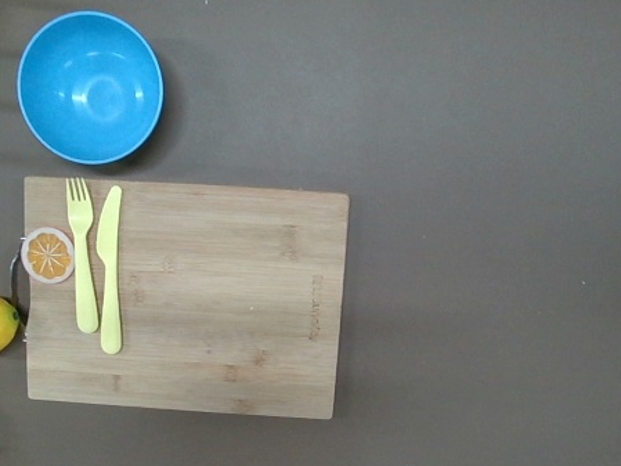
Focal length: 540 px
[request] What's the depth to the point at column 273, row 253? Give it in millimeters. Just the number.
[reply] 541
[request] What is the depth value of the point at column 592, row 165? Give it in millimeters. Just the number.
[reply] 567
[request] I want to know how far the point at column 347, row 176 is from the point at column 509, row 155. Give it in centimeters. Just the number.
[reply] 16.3
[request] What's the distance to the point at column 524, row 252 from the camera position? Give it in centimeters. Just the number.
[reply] 56.9
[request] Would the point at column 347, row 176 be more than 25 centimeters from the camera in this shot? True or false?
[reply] true
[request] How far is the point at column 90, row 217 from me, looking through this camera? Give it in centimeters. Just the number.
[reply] 52.6
